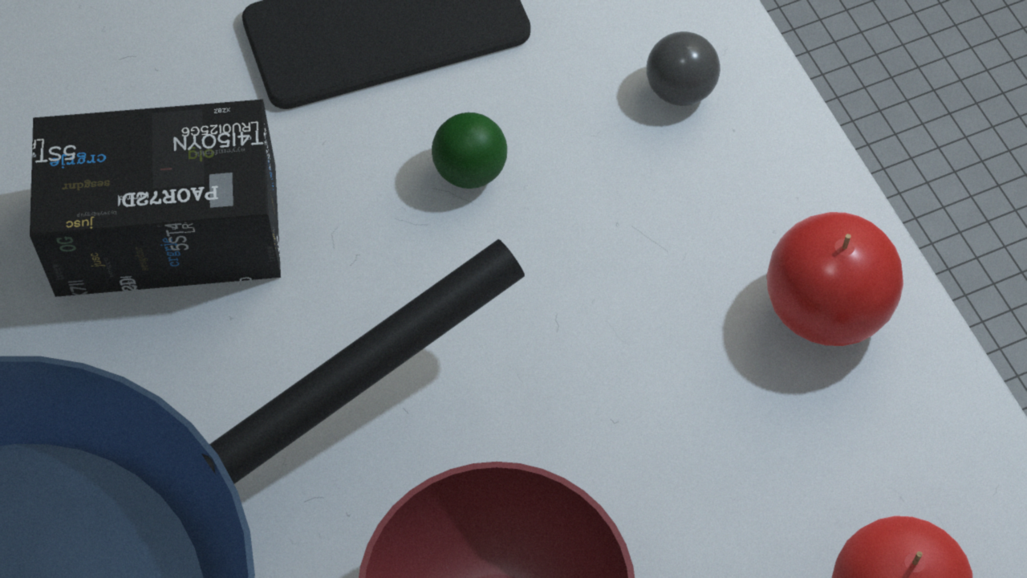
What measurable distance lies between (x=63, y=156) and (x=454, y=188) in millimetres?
202

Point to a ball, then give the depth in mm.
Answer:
[469,150], 951 mm

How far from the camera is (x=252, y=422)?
861 mm

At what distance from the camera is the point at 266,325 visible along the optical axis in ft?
3.088

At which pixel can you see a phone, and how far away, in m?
[371,41], 1.020 m

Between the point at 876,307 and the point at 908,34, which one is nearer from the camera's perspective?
the point at 876,307

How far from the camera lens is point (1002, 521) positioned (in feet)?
2.925

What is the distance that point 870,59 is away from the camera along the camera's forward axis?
203.4 cm

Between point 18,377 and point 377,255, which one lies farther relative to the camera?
point 377,255

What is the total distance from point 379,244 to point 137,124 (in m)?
0.138

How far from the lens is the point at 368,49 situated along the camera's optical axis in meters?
1.018

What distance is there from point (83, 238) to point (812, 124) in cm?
39.1

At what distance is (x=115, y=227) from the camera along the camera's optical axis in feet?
2.946

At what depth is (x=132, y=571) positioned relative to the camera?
2.858ft

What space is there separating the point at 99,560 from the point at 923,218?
124.4cm

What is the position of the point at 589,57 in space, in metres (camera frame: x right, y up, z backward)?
(0.042, 0.128, -1.026)

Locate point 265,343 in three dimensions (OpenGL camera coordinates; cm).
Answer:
(-12.5, -2.8, -93.6)

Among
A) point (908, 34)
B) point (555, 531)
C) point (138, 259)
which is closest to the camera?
point (555, 531)

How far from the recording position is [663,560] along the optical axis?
880mm
